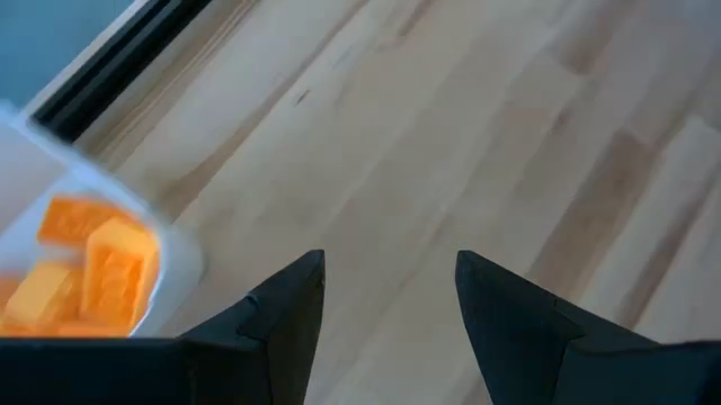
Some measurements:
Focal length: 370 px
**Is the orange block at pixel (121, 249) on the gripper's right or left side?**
I'd say left.

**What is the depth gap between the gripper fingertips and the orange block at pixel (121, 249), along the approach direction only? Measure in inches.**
Around 3 inches to go.

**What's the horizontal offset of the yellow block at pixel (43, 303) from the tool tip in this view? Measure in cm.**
Close to 19 centimeters left.

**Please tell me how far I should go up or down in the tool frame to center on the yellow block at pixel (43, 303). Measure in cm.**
It's 7 centimeters down.

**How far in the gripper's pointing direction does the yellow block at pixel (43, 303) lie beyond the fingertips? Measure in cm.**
8 centimeters more.

